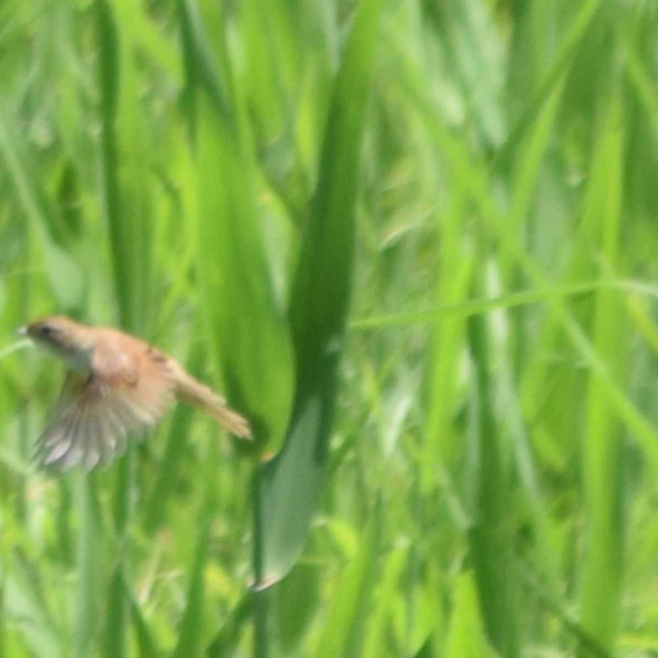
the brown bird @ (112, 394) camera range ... 1.65m
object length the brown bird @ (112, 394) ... 0.12m
